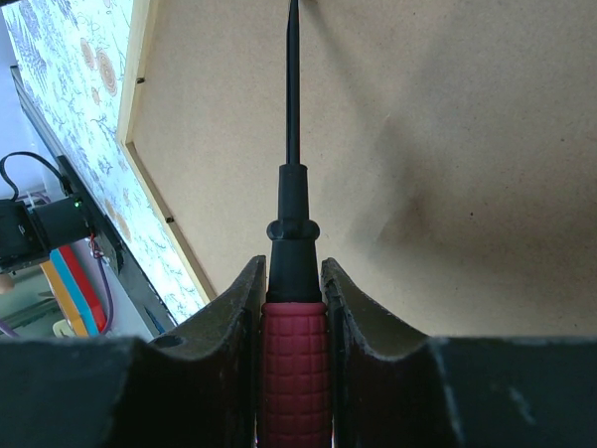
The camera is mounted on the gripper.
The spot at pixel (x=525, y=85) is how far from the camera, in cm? Roughly 9.5 cm.
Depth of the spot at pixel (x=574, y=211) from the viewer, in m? Roughly 0.097 m.
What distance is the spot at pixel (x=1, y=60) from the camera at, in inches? Roughly 24.9 in.
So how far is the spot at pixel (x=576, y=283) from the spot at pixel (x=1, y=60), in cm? Roughly 82.4 cm.
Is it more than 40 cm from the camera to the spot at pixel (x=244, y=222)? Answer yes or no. No.
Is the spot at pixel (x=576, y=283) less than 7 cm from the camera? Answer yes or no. No.
